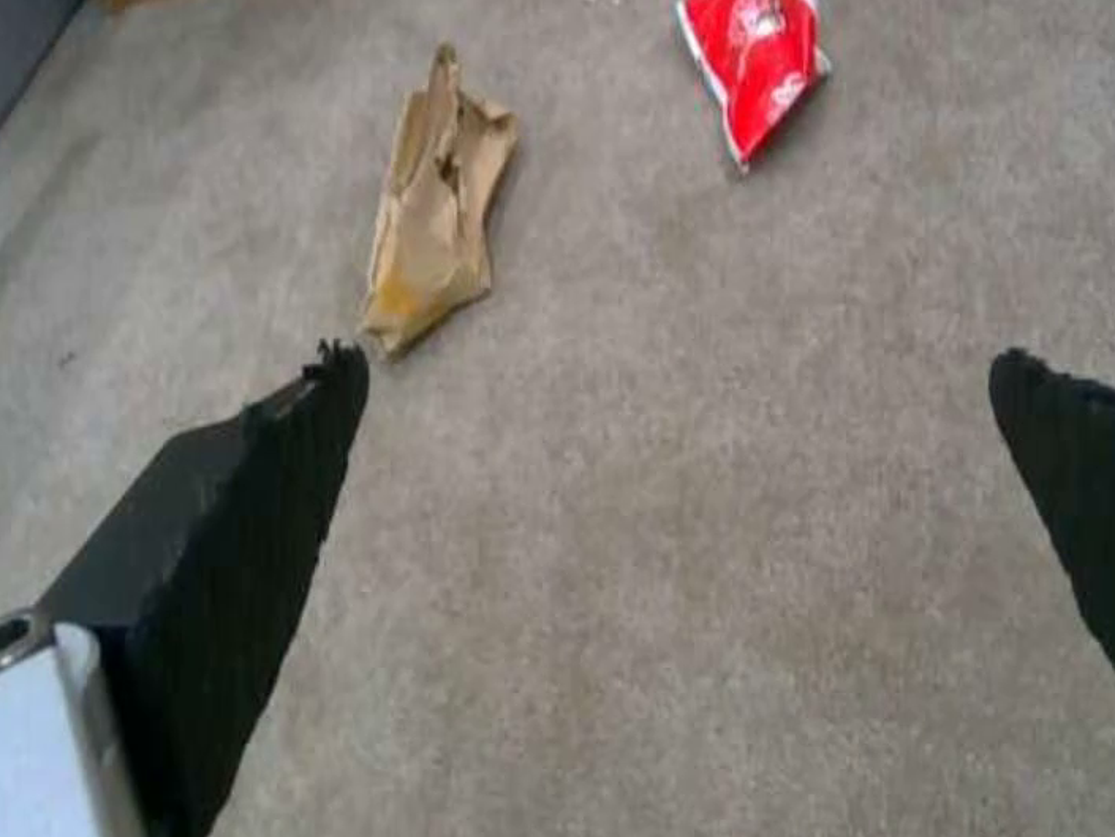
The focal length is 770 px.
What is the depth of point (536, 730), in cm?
37.0
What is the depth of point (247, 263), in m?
0.620
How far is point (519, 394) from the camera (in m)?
0.477
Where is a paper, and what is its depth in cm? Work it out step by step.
Pixel: (430, 268)
Edges: (383, 193), (486, 212)
Span in the image = sqrt((486 - 383)^2 + (212 - 193)^2) = 105 px
Physical span: about 7.4 cm
Depth = focal length * physical span / span in the image = 770 * 7.4 / 105 = 54.3 cm
